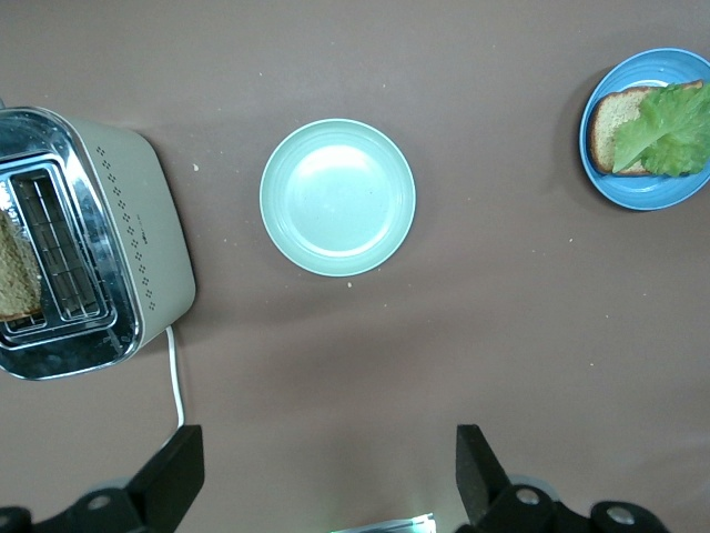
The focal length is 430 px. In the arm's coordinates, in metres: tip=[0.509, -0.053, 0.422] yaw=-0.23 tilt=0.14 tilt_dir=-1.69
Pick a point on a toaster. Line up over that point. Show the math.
Toaster: at (84, 193)
Spot straight below the gripper: (345, 246)
Gap right in the picture: about -0.231 m
Gap up in the picture: about 0.084 m
Picture right, in the arm's axes = (cos(yaw), sin(yaw)) = (cos(-0.23), sin(-0.23)) = (0.974, -0.228)
Picture up, in the arm's axes = (-sin(yaw), cos(yaw)) = (0.228, 0.974)
Move = gap right * picture right + gap up * picture up = -0.231 * (0.974, -0.228) + 0.084 * (0.228, 0.974) = (-0.206, 0.134) m
Goal = tip + move = (0.509, -0.053) + (-0.206, 0.134) = (0.303, 0.081) m
Distance to move = sqrt((-0.206)^2 + 0.134^2) = 0.246 m
Already lined up (within 0.02 m)? 0.246 >= 0.02, so no
